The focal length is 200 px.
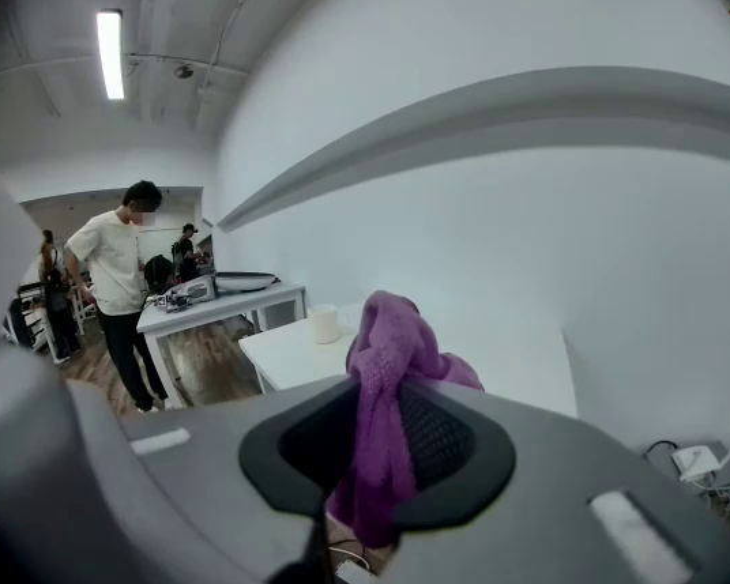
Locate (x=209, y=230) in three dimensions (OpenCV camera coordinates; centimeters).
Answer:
(-254.5, -93.9, 283.4)

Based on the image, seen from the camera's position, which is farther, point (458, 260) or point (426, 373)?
point (458, 260)

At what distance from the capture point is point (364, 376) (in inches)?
3.91

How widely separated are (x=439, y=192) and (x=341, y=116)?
0.539m

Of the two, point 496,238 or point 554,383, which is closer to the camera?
point 554,383

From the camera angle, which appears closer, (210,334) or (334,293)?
(334,293)

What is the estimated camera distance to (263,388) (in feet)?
1.969

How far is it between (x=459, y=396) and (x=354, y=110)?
0.947 m

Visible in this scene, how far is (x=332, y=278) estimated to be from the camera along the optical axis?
1.134 meters

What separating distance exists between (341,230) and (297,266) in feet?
1.703

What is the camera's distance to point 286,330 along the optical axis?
664mm

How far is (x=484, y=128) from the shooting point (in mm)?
471

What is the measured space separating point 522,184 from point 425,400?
0.668 m

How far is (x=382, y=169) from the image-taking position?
30.60 inches

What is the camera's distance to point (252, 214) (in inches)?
71.59

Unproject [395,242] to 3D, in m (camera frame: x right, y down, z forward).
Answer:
(0.124, -0.200, 0.809)

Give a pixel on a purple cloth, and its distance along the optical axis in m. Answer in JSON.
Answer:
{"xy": [388, 341], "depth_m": 0.103}

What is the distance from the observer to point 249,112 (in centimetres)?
138.5
